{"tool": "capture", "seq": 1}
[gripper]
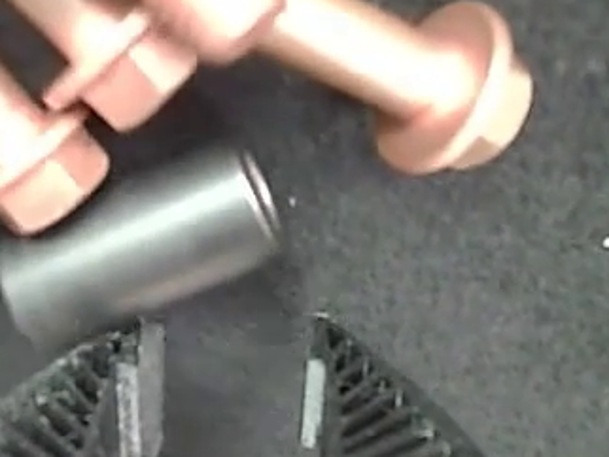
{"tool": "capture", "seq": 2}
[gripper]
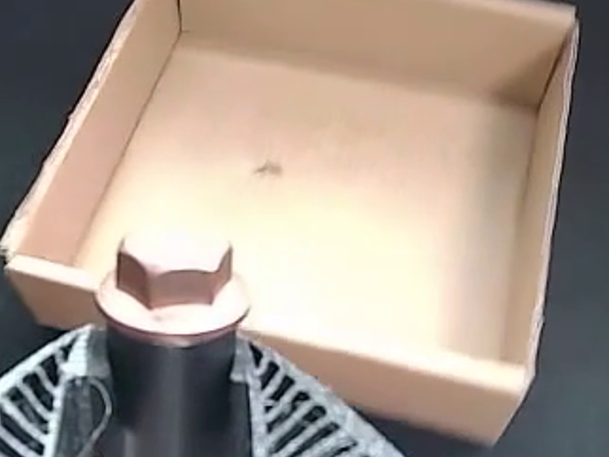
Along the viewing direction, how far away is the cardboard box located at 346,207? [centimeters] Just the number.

29.9

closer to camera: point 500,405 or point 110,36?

point 500,405

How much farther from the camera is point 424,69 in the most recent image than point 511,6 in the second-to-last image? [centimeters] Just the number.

20.4

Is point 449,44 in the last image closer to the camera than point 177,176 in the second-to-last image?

No

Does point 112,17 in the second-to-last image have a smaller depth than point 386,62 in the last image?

Yes

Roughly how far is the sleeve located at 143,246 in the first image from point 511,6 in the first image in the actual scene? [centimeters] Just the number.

5.8

